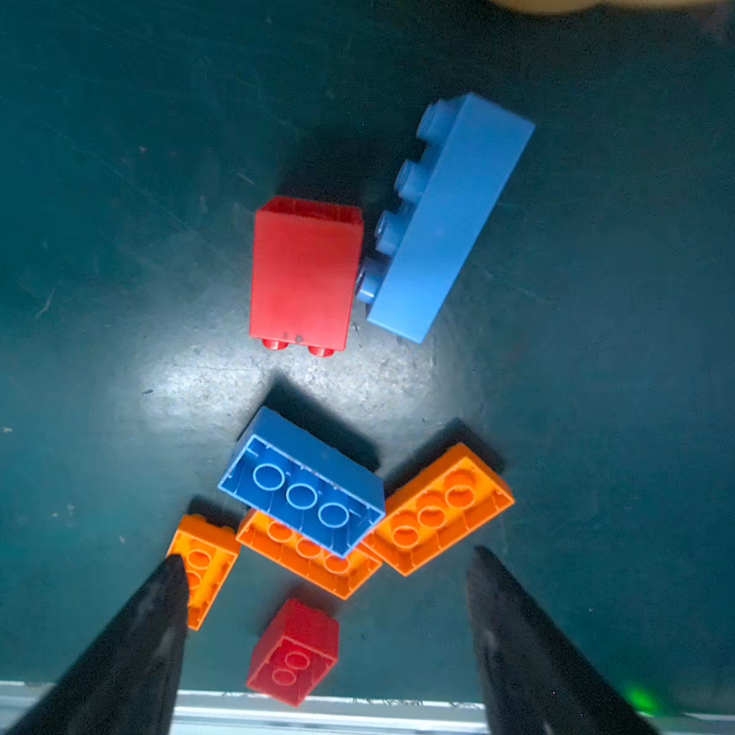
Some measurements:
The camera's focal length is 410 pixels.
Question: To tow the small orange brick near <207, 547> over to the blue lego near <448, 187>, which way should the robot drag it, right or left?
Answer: right

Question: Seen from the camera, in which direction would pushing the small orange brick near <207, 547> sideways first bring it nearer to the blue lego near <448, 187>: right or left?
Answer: right

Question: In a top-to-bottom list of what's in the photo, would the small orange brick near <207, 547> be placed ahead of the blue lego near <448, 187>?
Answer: no

